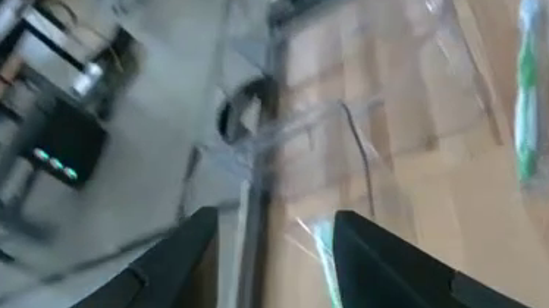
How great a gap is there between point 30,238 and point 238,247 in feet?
12.307

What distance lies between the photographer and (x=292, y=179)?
522 mm

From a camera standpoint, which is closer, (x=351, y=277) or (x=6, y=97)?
(x=351, y=277)

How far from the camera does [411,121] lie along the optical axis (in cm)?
45.6

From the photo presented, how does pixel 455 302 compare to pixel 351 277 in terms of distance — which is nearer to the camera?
pixel 455 302

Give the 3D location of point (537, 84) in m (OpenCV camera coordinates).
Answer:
(0.202, -0.054, 0.378)

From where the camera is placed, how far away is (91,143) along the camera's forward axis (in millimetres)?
3636

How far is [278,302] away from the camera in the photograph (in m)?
0.436

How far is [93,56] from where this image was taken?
457.4cm

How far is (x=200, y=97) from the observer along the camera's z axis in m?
3.136

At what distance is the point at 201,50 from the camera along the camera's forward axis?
140.26 inches

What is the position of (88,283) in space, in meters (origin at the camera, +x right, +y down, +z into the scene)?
(-1.094, 0.764, 2.713)

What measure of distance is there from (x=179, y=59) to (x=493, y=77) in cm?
355.2

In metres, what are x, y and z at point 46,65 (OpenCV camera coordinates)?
(-2.250, -0.874, 4.514)

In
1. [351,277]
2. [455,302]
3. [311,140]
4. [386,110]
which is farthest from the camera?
[311,140]

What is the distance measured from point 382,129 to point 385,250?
403mm

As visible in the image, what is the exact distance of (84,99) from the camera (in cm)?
412.8

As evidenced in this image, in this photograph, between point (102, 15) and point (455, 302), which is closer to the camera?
point (455, 302)

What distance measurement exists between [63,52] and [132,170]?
6.920ft

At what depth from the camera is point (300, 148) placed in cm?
54.6

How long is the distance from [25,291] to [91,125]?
4.325 ft

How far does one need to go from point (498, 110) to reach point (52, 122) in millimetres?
3529

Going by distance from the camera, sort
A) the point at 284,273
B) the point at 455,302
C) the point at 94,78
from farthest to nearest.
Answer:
the point at 94,78 → the point at 284,273 → the point at 455,302
